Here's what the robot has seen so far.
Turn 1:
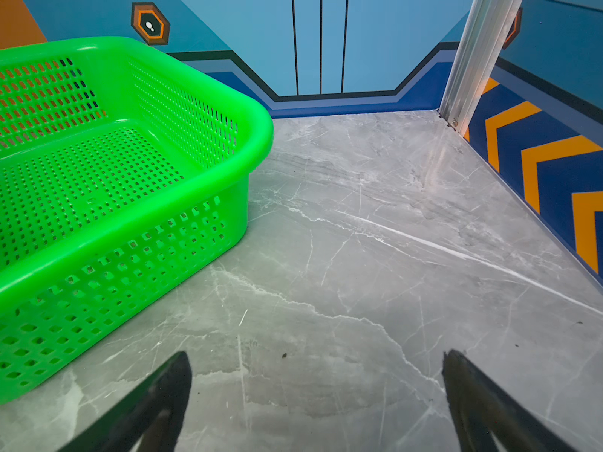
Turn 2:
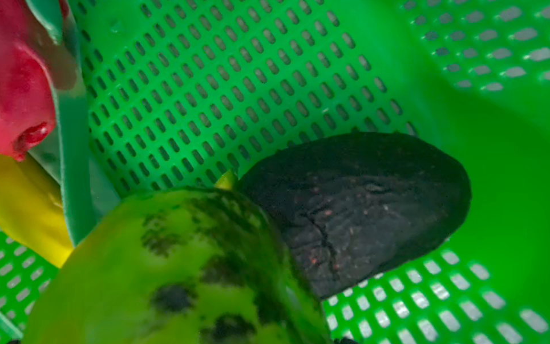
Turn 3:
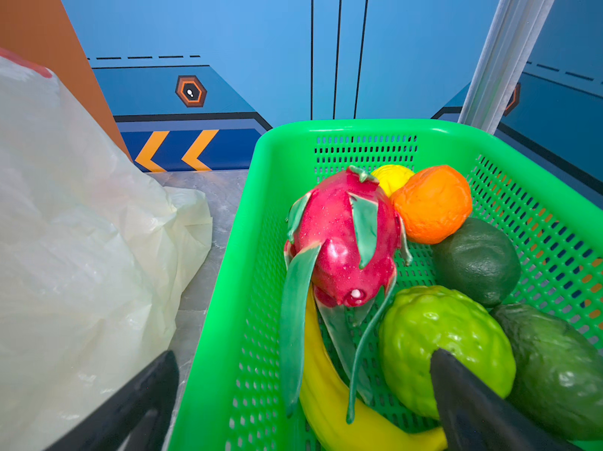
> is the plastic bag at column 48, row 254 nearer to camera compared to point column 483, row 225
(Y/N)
Y.
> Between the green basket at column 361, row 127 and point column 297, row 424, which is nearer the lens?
Point column 297, row 424.
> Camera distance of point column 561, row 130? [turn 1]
Approx. 26.6 cm.
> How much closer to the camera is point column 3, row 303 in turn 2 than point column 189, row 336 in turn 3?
6.7 cm.
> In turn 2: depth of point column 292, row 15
Approx. 18.2 cm.
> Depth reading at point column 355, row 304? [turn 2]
Approx. 17.3 cm.
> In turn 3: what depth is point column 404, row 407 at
Approx. 17.7 cm.
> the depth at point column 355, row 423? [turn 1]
Approx. 14.6 cm.
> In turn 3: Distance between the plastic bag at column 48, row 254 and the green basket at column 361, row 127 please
Approx. 30.3 cm.
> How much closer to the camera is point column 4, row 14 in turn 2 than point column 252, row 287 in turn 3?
4.6 cm.
